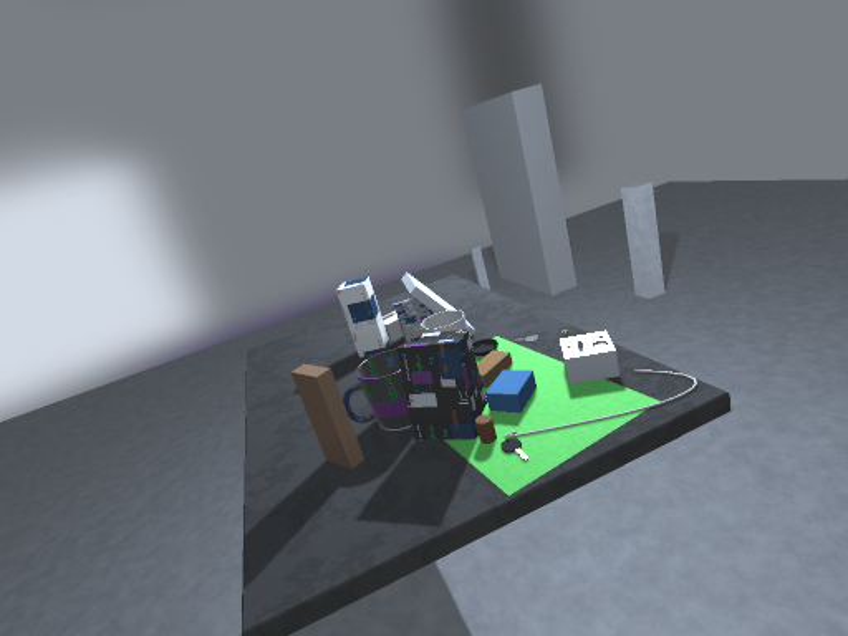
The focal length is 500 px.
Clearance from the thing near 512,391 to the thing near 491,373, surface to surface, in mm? 30 millimeters.
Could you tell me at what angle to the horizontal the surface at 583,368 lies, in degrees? 90 degrees.
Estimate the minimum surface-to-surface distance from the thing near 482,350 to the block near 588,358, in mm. 132 millimeters.
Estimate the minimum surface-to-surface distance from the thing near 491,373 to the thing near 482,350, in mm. 24 millimeters.
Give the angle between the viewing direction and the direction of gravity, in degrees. 71 degrees.
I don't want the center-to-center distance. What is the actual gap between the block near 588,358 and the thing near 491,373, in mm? 83 millimeters.
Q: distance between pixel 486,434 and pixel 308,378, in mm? 237 millimeters.
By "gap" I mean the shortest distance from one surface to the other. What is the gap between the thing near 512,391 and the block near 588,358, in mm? 46 millimeters.
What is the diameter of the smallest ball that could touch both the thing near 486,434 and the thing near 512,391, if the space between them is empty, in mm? 51 millimeters.
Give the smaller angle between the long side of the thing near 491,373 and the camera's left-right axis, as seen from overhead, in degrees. 48 degrees.
